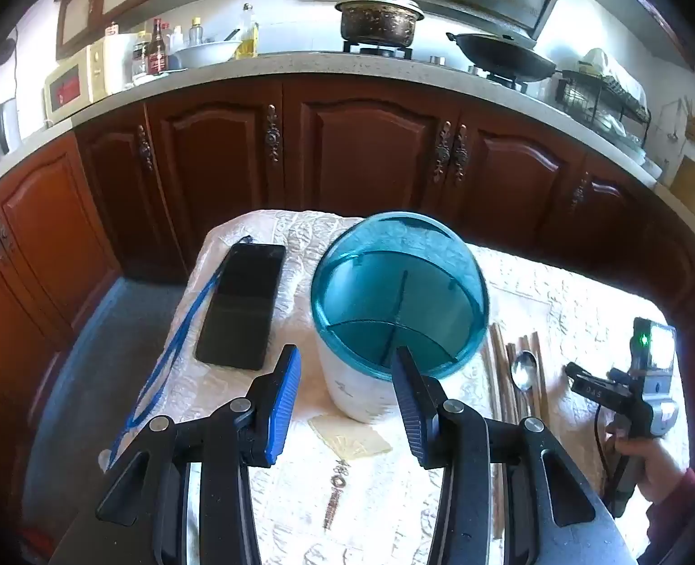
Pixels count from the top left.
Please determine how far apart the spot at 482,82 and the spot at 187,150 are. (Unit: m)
Estimated: 0.738 metres.

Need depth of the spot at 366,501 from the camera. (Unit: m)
The camera is 0.170 metres from the spot at 366,501.

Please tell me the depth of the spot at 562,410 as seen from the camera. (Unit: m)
0.226 metres.

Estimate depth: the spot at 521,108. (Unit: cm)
44.8 centimetres or so.

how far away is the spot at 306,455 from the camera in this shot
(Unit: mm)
196 millimetres, roughly.

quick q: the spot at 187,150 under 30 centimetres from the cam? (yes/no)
No.

